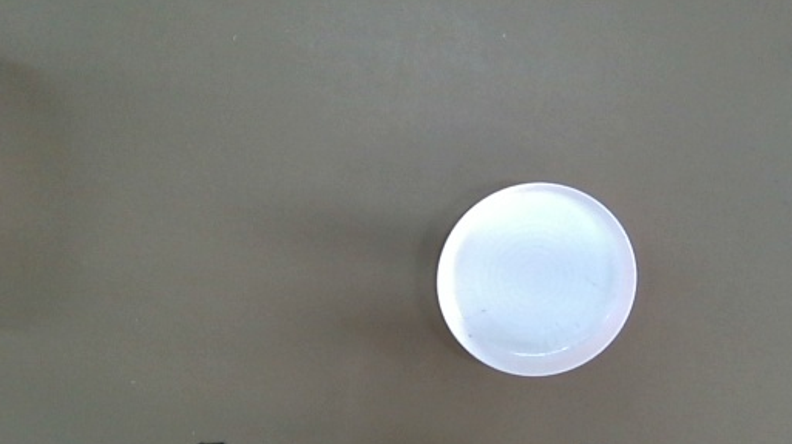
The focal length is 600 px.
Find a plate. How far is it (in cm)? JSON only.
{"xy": [539, 264], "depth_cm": 56.8}
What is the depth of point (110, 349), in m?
0.589
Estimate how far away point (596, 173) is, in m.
0.555
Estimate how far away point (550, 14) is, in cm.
53.0
